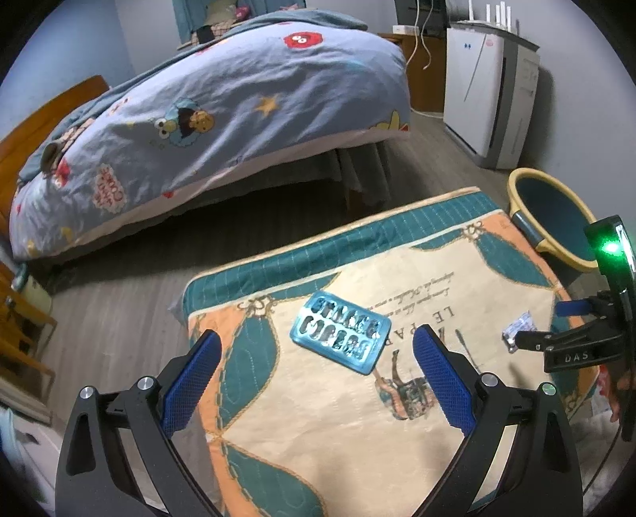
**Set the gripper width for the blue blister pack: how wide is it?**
approximately 67 mm

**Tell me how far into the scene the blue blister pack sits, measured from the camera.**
approximately 255 mm

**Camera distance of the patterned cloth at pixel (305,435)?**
approximately 197 mm

